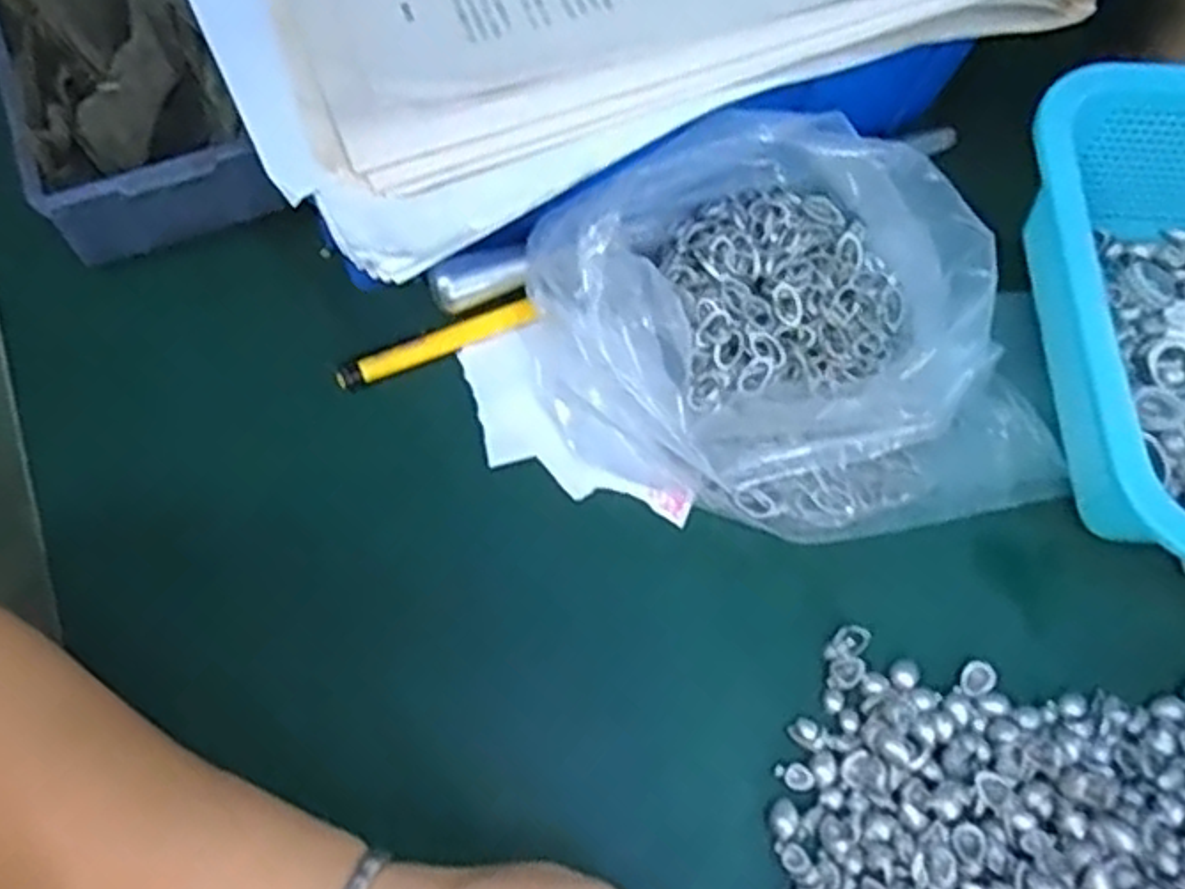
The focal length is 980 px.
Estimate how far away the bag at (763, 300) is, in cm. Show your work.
Edge pixels: (526, 287), (996, 287)
Actual size ≈ 17.3 cm
Size in pixels = 996 - 526 = 470 px
Distance = focal length · actual size / size in pixels = 980 · 17.3 / 470 = 36.1 cm
